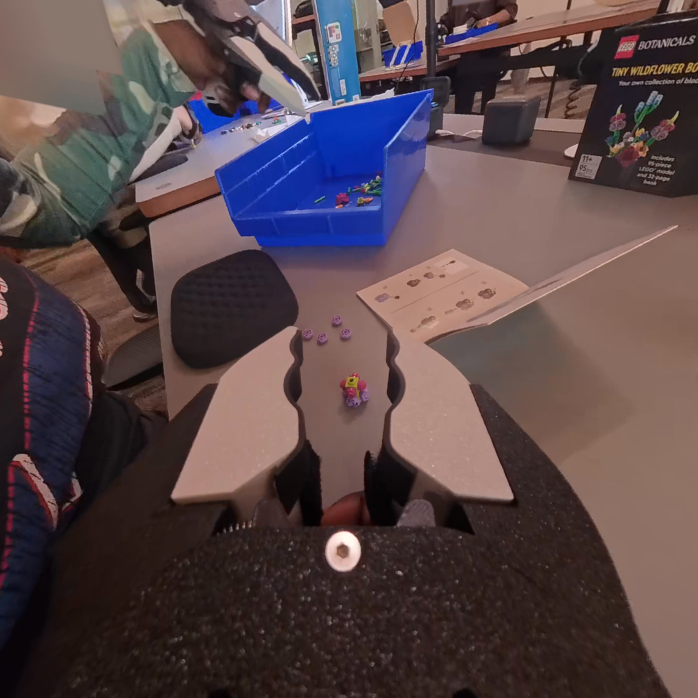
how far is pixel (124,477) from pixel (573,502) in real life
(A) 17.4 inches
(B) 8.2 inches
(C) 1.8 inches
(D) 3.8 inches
D
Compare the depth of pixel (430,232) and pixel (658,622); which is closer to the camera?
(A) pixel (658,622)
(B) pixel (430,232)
A
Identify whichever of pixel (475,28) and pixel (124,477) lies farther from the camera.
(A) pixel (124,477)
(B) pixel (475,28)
B
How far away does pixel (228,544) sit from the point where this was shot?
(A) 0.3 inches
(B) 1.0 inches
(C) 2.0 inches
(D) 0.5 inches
C
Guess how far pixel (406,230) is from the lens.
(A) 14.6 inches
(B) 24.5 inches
A
